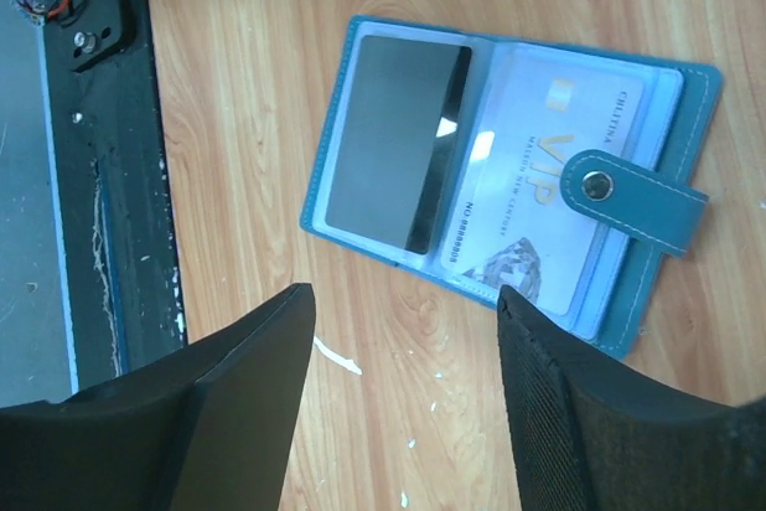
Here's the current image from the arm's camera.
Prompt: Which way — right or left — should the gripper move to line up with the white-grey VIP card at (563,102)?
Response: Right.

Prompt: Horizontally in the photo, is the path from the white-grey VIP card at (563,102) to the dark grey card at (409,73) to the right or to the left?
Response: Left.

